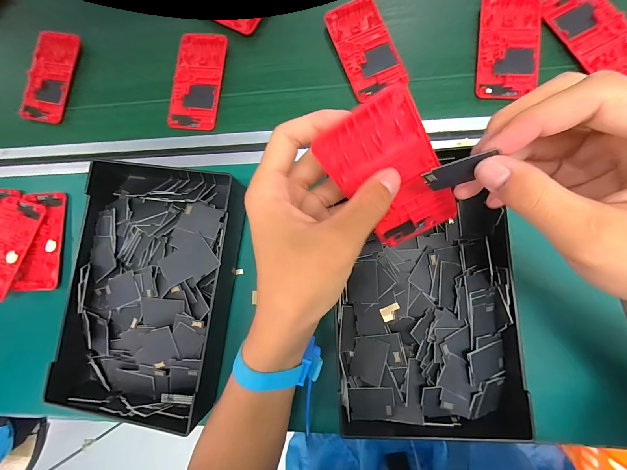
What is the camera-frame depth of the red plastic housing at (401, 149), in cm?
19.8
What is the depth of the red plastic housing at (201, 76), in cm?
36.4
